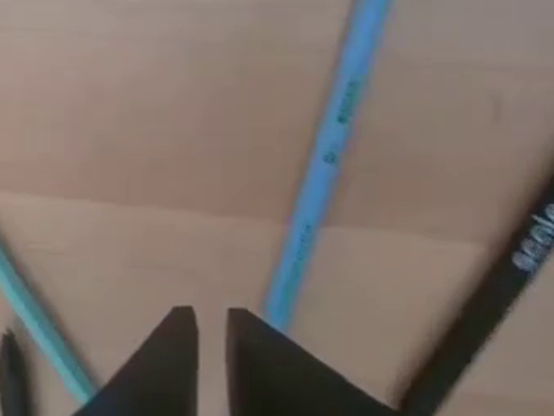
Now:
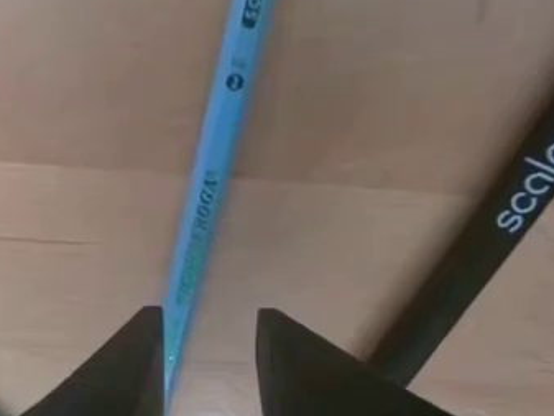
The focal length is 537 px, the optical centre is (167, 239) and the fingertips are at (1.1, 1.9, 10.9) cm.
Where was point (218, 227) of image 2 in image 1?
[309, 263]
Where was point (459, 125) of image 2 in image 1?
[483, 194]
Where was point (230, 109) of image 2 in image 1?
[326, 176]
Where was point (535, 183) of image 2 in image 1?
[540, 234]
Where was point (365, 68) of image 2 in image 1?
[418, 152]
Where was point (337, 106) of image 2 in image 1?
[398, 177]
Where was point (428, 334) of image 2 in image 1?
[463, 349]
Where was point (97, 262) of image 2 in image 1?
[213, 285]
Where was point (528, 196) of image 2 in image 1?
[536, 243]
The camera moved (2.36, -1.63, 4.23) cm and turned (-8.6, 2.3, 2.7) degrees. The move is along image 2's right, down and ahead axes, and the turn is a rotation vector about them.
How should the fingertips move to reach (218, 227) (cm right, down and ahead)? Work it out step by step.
Same point in image 1: (309, 263)
Lens distortion: small
Corrected for the turn = (309, 263) rotated by (8.6, -2.3, -2.7) degrees = (286, 176)
Parallax in x = 286 - 218 = 68 px
Pixels from centre = 286 - 167 = 119 px
Depth = (focal length * move right - pixels from centre * move ahead) / parallax = (537 * 2.36 - 119 * 4.23) / 68 = (1267.32 - 503.37) / 68 = 763.95 / 68 = 11.2 cm
Right of the camera = (x - centre x) * depth / focal length = (218 - 167) * 11.2 / 537 = 1.1 cm
Down from the camera = (y - centre y) * depth / focal length = (227 - 239) * 11.2 / 537 = -0.3 cm
From the fingertips = (right, down, depth) - fingertips = (1.1, -0.3, 11.2) - (1.1, 1.9, 10.9) = (0.0, -2.2, 0.3) cm
Between the fingers? no
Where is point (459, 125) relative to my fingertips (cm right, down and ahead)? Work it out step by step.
Same point in image 1: (483, 194)
Lens distortion: small
Corrected for the turn = (483, 194) rotated by (8.6, -2.3, -2.7) degrees = (458, 99)
Parallax in y = 99 - 125 = -26 px
Pixels from centre = 99 - 239 = -140 px
Depth = (focal length * move down - pixels from centre * move ahead) / parallax = (537 * (-1.63) - (-140) * 4.23) / (-26) = (-875.31 - (-592.2)) / (-26) = -283.11 / (-26) = 10.9 cm
Right of the camera = (x - centre x) * depth / focal length = (459 - 167) * 10.9 / 537 = 5.9 cm
Down from the camera = (y - centre y) * depth / focal length = (125 - 239) * 10.9 / 537 = -2.3 cm
From the fingertips = (right, down, depth) - fingertips = (5.9, -2.3, 10.9) - (1.1, 1.9, 10.9) = (4.8, -4.2, 0.0) cm
Between the fingers? no
